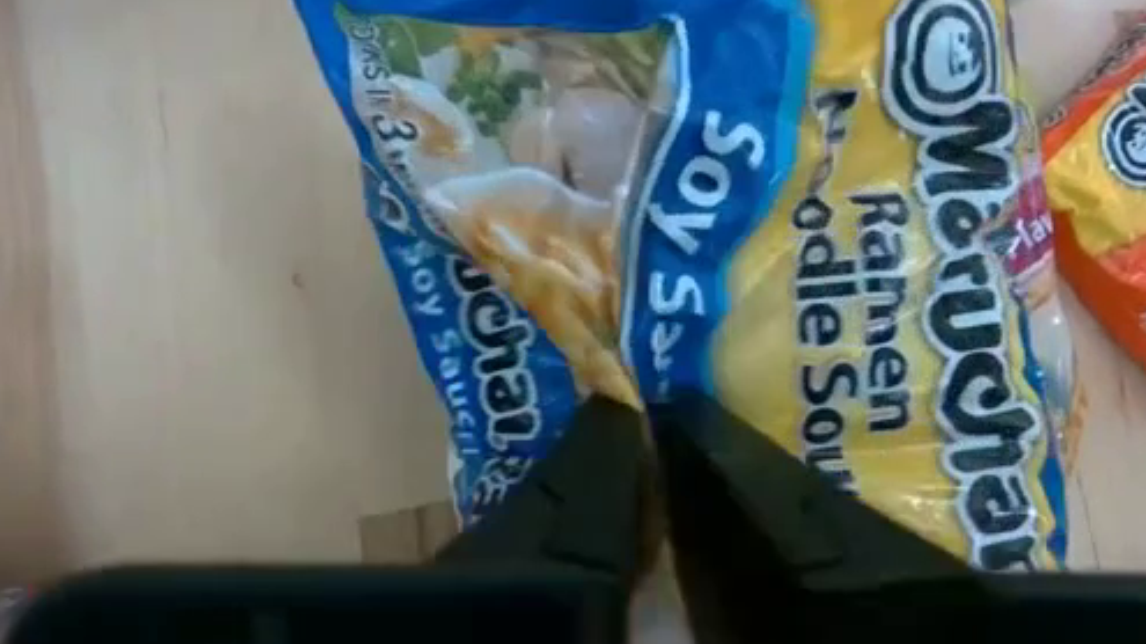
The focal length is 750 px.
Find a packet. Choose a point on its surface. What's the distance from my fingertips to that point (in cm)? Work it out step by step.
Where the fingertips would meet: at (656, 414), depth ~ 10.9 cm
Packet: at (693, 133), depth ~ 10.2 cm
Ahead = object depth - fingertip depth = 10.2 - 10.9 = -0.7 cm
Right of the fingertips ~ 0.4 cm
Down from the fingertips ~ -3.9 cm
Straight-line distance = sqrt(ahead**2 + right**2 + down**2) = sqrt((-0.7)**2 + 0.4**2 + (-3.9)**2) = 4.0 cm
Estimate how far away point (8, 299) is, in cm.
14.3
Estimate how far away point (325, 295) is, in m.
0.160
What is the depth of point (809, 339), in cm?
10.8
